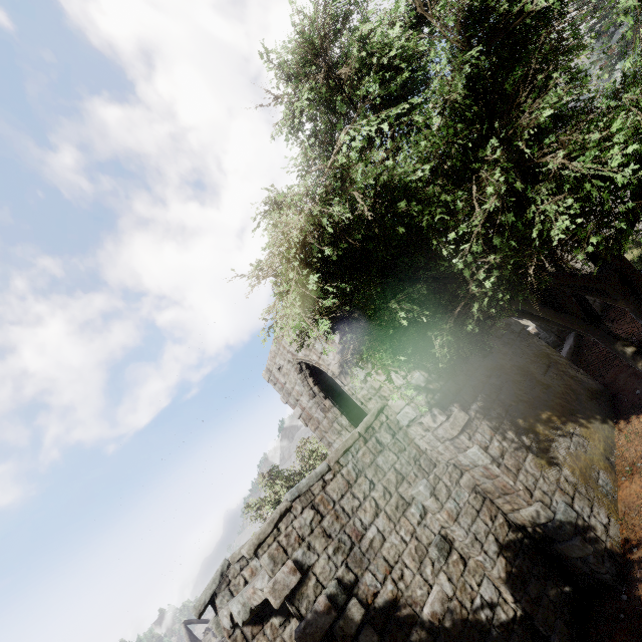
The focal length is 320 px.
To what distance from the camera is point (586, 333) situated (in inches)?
266

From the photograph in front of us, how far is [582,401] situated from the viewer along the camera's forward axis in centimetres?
976

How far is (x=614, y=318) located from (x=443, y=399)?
33.1ft

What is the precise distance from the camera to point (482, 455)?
755 cm

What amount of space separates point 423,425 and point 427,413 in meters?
0.48

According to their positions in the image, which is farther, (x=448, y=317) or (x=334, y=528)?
(x=334, y=528)

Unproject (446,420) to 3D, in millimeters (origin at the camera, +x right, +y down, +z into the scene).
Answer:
(3124, 2477, 7965)

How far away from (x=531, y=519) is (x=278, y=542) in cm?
567

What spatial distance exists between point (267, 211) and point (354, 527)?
26.9ft

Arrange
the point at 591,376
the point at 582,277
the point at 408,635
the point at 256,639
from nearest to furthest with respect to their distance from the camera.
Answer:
the point at 582,277 → the point at 408,635 → the point at 256,639 → the point at 591,376

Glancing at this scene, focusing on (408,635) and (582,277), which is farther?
(408,635)

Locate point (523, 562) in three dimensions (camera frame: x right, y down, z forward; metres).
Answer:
(4.53, 5.41, 7.20)

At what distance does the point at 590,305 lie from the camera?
6.76 m

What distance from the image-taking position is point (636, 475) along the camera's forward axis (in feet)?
25.6

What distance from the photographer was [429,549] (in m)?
7.13

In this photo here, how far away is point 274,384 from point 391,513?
7.44m

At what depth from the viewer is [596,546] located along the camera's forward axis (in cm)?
691

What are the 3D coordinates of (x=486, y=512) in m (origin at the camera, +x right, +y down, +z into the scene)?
(3.94, 4.56, 7.67)

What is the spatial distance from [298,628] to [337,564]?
122 cm

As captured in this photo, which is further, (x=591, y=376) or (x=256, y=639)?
(x=591, y=376)

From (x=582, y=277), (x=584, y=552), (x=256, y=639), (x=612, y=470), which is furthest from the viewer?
(x=612, y=470)

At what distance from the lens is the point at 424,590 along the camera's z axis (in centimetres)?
664

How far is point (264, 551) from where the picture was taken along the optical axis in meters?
6.34
